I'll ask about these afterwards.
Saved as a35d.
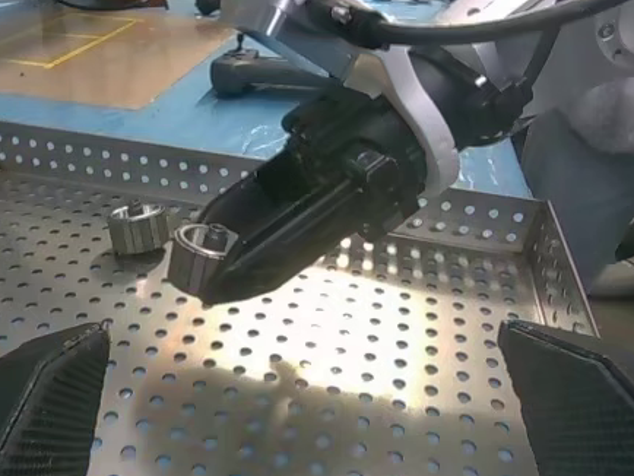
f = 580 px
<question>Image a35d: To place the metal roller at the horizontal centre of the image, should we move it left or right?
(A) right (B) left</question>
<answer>(A) right</answer>
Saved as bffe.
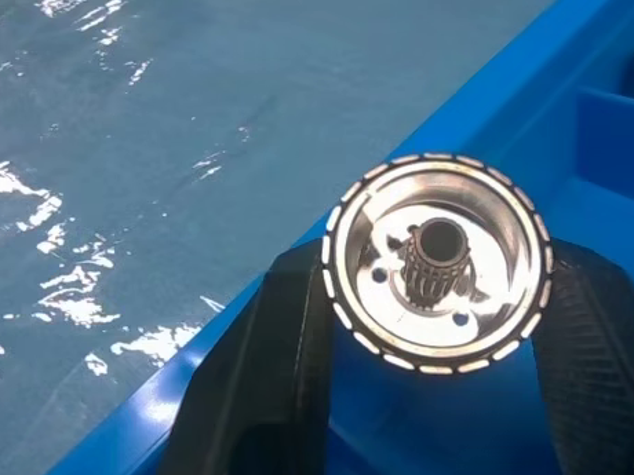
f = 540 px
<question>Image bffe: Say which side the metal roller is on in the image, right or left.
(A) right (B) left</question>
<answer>(A) right</answer>
